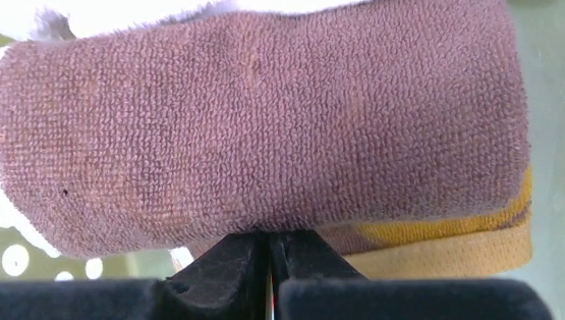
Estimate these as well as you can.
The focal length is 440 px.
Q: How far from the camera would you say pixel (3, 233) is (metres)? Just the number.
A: 0.131
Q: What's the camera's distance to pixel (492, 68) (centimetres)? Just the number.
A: 9.0
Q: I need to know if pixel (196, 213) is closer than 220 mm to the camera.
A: yep
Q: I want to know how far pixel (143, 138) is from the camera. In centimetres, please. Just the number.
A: 9.9
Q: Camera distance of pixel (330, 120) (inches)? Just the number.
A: 3.7
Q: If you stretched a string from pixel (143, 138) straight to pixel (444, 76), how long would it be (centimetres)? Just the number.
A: 6.7
